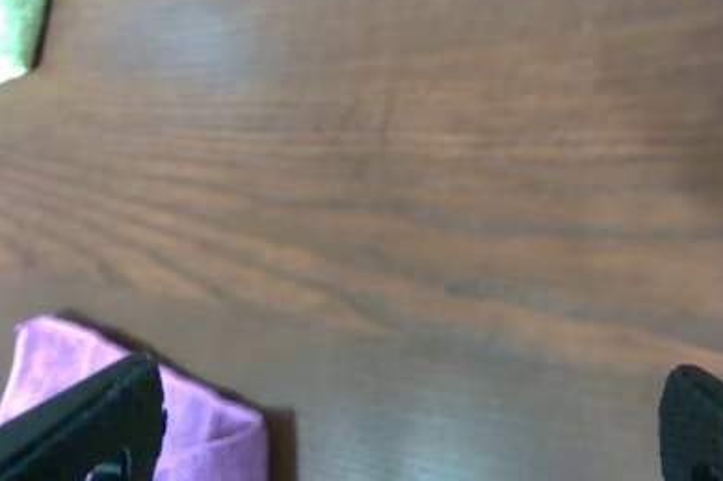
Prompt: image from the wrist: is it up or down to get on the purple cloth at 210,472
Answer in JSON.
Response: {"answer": "down"}

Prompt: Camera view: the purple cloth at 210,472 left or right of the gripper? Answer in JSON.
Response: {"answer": "left"}

